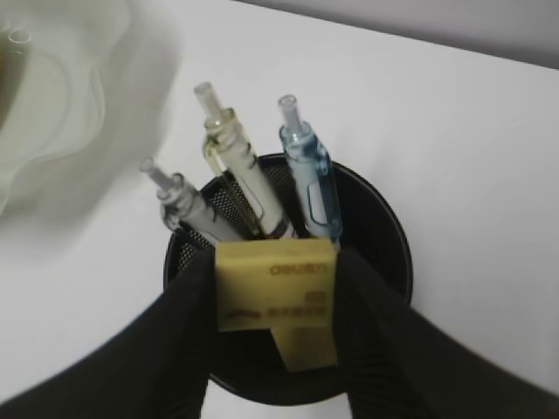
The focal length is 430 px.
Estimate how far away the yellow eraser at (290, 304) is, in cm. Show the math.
Physical size ≈ 3.1 cm
Opposite edges: (217, 304), (333, 304)
Size in the image = 333 − 217 = 116 px
Depth = focal length × physical size ÷ size in the image = 430 × 3.1 ÷ 116 = 11.5 cm
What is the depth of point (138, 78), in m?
0.28
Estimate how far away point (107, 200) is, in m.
0.26
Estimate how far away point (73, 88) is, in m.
0.29
